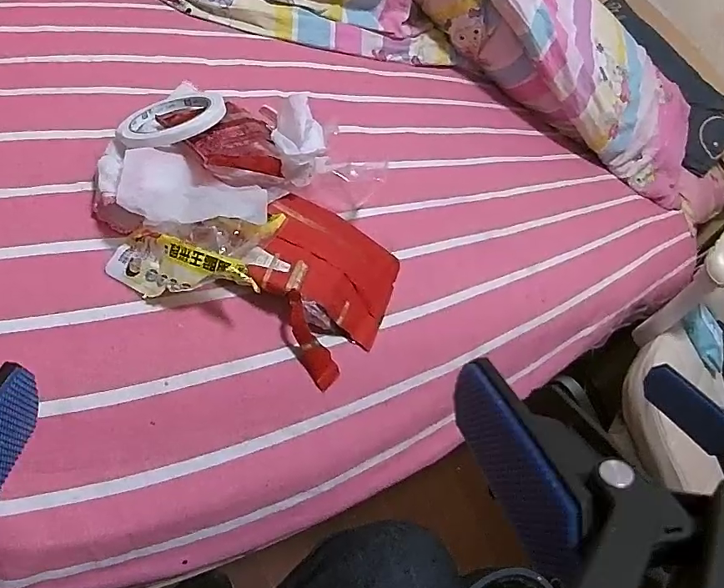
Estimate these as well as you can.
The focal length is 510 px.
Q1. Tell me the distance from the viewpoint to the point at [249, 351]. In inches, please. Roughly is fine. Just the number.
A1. 16

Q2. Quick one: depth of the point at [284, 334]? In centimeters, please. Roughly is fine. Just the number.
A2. 44

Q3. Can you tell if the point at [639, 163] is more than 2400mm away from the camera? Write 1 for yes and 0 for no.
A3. 0

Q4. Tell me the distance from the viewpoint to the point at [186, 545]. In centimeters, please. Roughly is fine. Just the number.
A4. 36

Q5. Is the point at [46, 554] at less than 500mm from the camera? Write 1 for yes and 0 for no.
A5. 1

